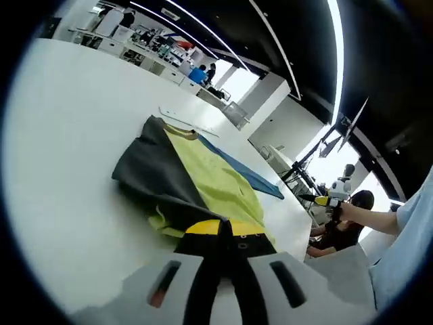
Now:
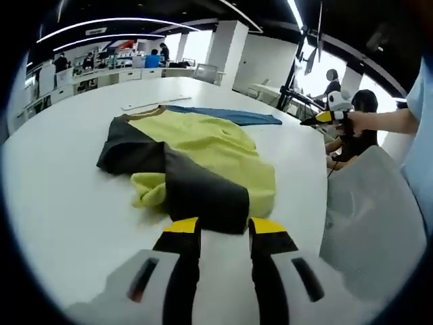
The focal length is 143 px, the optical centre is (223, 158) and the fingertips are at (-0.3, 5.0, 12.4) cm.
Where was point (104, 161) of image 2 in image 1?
[126, 166]
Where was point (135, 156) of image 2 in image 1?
[161, 178]
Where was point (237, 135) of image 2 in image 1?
[250, 200]
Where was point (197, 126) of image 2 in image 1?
[220, 173]
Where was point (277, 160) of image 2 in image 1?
[270, 233]
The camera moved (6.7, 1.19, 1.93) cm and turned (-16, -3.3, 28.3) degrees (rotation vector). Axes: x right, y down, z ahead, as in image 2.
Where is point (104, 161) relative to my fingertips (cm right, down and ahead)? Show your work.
Same point in image 1: (126, 166)
Lens distortion: too large to triangulate
Depth ≈ 16.9 cm
Right of the camera ≈ -19.0 cm
Down from the camera ≈ 0.5 cm
Offset = (right, down, depth) - fingertips = (-19.0, 0.5, 16.9) - (-0.3, 5.0, 12.4) = (-18.7, -4.5, 4.5) cm
Between the fingers? no
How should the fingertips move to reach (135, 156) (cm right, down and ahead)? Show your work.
Same point in image 1: (161, 178)
Lens distortion: too large to triangulate
Depth ≈ 18.1 cm
Right of the camera ≈ -12.9 cm
Down from the camera ≈ -0.3 cm
Offset = (right, down, depth) - fingertips = (-12.9, -0.3, 18.1) - (-0.3, 5.0, 12.4) = (-12.6, -5.3, 5.7) cm
Between the fingers? no
